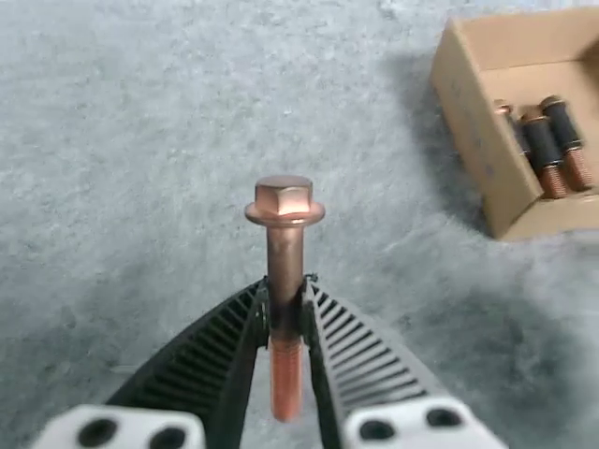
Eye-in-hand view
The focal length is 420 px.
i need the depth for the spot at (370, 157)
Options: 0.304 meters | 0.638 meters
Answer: 0.304 meters
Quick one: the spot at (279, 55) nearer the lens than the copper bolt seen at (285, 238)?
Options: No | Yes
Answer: No
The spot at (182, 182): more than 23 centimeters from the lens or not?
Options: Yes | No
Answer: Yes
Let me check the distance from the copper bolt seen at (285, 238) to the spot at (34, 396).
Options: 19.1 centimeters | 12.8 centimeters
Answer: 19.1 centimeters
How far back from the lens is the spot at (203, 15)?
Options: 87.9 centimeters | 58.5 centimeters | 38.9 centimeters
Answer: 38.9 centimeters
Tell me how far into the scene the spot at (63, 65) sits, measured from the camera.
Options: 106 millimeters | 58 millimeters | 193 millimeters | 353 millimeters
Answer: 353 millimeters
